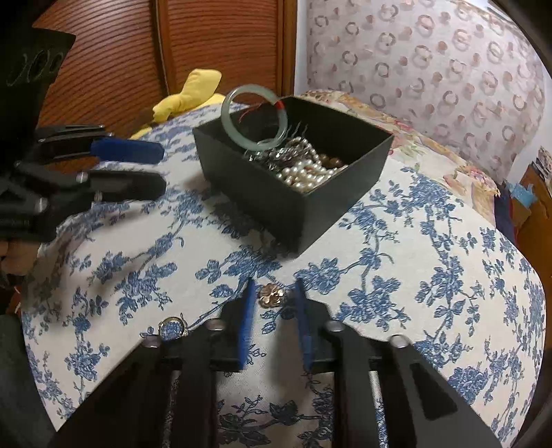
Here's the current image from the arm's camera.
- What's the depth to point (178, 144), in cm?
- About 25.7 cm.
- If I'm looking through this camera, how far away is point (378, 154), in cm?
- About 14.6 cm.
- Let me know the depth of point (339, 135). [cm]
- About 19.3 cm.
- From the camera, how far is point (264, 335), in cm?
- About 11.5 cm.
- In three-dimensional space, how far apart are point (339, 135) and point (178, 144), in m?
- About 0.212 m.
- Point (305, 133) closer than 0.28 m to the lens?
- Yes.
